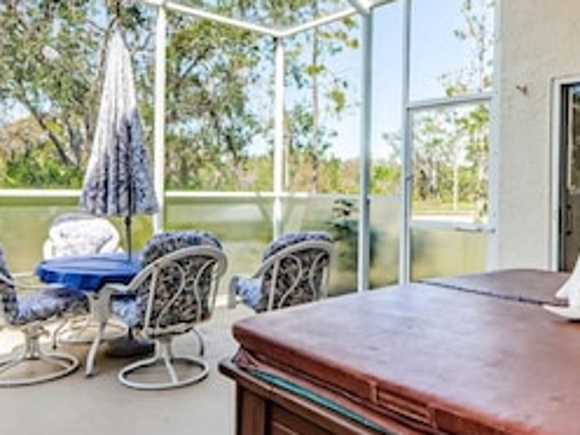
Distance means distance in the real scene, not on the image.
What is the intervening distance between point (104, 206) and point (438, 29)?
324 centimetres

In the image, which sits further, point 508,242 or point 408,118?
point 408,118

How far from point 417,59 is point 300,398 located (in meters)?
4.30

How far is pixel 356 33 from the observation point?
225 inches

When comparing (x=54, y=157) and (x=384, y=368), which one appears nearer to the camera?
(x=384, y=368)

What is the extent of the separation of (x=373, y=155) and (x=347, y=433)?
4499 millimetres

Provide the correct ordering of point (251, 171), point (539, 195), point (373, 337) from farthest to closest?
point (251, 171) > point (539, 195) > point (373, 337)

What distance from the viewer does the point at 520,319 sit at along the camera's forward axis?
6.34ft

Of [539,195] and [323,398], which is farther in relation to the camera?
[539,195]

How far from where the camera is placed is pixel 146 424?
3.06 m

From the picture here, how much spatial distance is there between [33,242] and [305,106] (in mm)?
3021

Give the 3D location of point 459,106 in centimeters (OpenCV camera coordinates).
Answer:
(150, -98, 494)

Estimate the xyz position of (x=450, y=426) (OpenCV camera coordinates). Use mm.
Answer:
(334, 428, 1187)

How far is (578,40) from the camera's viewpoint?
397 centimetres

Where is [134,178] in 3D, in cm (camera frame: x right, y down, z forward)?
(-112, -29, 424)

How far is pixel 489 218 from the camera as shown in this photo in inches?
182

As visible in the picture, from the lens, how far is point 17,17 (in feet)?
16.6

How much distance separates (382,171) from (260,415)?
4.15 metres

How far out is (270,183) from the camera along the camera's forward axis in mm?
6370

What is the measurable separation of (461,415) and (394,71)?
4.69 m

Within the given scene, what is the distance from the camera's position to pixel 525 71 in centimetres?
432

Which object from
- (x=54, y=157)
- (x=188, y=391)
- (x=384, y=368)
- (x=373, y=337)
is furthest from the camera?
(x=54, y=157)

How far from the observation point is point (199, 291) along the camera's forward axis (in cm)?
362
